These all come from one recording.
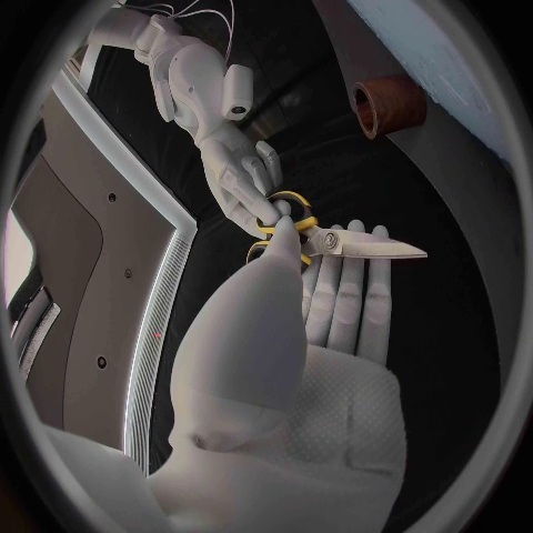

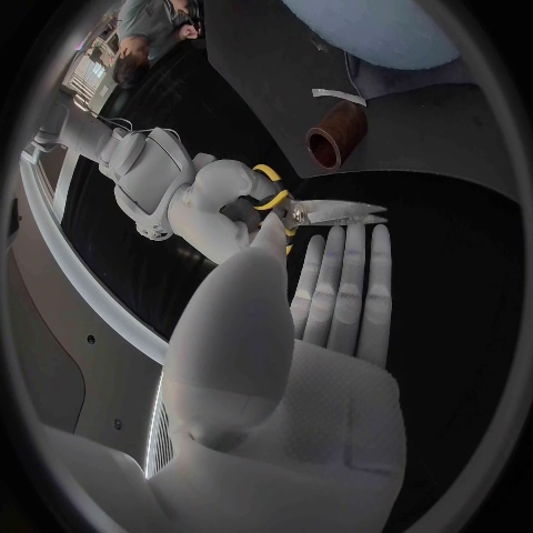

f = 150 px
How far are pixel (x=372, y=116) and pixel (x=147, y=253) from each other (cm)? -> 129.9
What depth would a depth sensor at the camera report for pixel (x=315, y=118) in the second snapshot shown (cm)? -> 31.6
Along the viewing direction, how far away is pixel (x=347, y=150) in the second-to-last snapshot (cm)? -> 73.4
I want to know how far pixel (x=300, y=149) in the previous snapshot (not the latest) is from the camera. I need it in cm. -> 93.8
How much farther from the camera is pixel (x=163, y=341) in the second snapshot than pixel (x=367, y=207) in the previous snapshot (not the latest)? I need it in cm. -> 50.4
